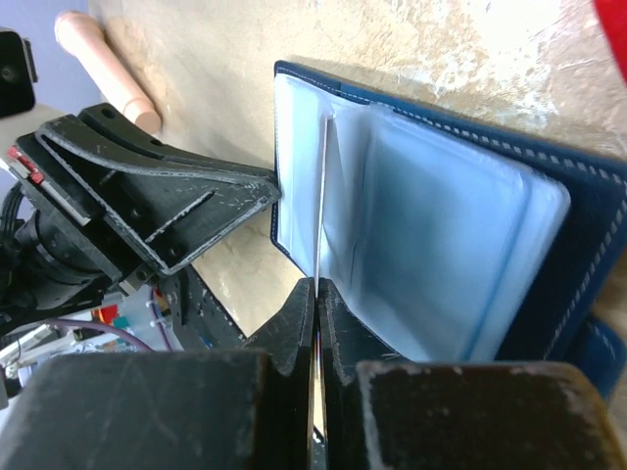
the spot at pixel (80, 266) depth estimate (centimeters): 23.8
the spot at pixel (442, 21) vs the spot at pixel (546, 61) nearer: spot at pixel (546, 61)
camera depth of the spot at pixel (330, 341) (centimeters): 8.5
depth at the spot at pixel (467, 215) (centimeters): 11.7
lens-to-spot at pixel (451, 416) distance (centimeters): 3.0
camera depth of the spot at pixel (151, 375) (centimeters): 3.3
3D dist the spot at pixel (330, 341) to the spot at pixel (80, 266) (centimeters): 21.5
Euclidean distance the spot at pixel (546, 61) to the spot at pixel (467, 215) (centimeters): 4.6
